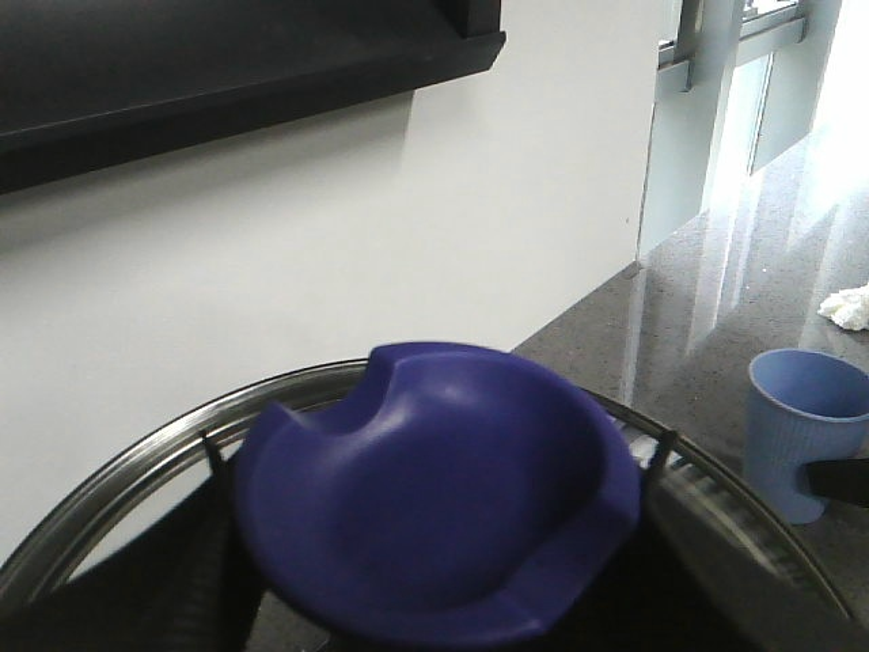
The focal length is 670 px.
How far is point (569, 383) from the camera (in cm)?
10.8
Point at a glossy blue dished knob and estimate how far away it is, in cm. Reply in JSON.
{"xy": [435, 510], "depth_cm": 9.6}
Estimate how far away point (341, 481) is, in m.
0.096
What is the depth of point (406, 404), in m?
0.107
